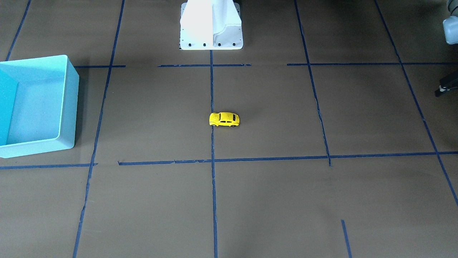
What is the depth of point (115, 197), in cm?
77.3
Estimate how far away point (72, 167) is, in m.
0.806
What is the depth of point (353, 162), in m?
0.853
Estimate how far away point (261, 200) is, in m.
0.785
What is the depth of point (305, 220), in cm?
76.3
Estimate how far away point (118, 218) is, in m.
0.750
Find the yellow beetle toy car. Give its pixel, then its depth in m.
(231, 119), 0.867 m
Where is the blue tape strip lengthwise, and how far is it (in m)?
(215, 239), 0.735 m
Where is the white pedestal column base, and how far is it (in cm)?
(205, 24), 100.4 cm
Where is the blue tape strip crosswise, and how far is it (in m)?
(414, 155), 0.876 m
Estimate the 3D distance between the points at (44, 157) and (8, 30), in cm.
61.6
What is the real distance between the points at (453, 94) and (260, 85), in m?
0.775
